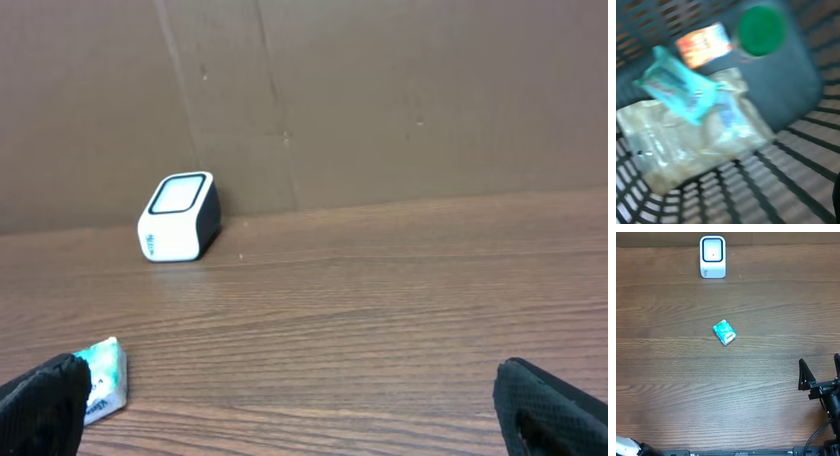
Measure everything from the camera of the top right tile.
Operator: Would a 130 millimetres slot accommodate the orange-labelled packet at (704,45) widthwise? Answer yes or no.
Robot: yes
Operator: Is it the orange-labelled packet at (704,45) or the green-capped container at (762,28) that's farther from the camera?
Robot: It's the orange-labelled packet.
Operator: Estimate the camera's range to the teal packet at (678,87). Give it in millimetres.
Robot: The depth is 331 millimetres.
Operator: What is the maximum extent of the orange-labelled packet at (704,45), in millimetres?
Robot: around 85 millimetres
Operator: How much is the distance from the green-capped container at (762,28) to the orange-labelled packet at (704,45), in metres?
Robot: 0.102 metres or so.
